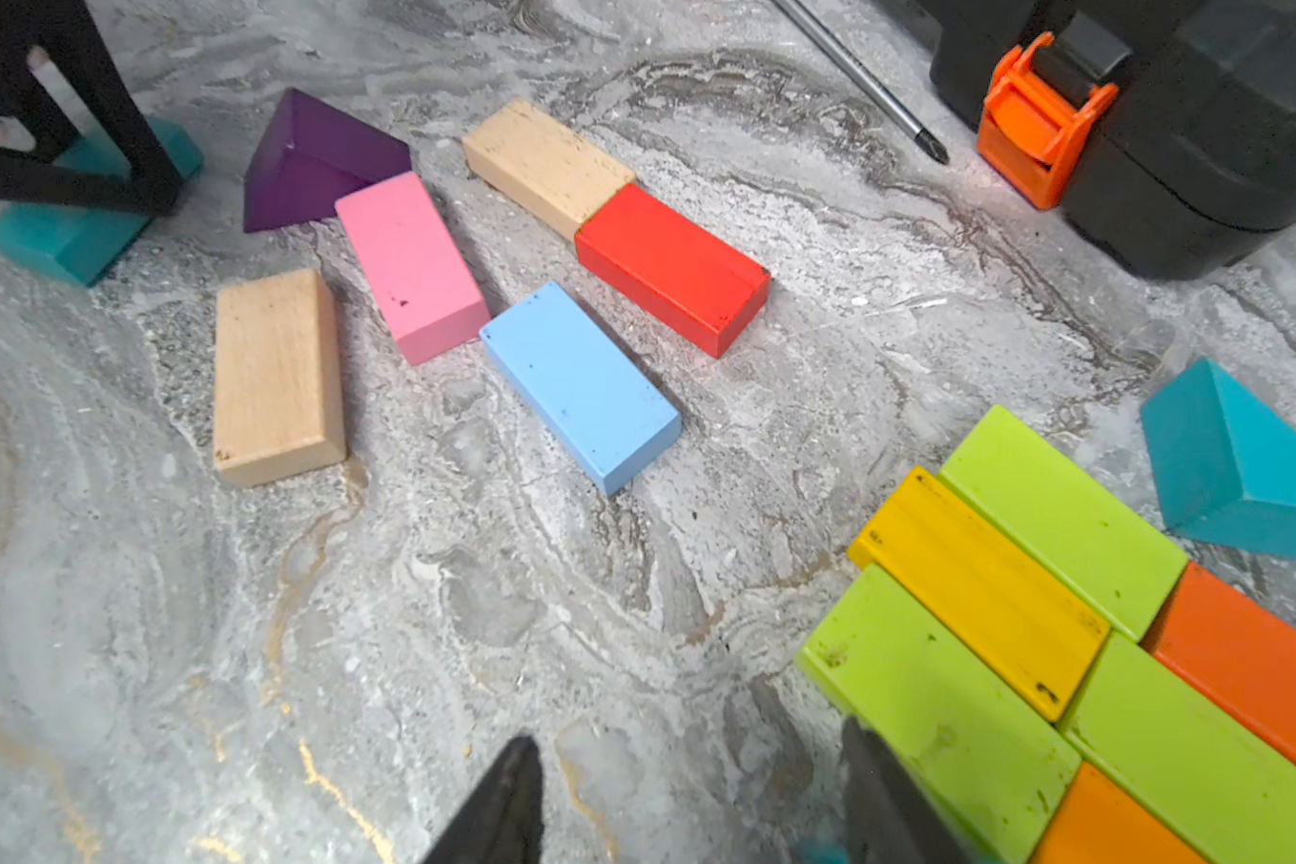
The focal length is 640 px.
Input: How wide is the pink brick, so I know how far to open the claw in cm? Roughly is fine. Answer in JSON.
Output: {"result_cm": 3}
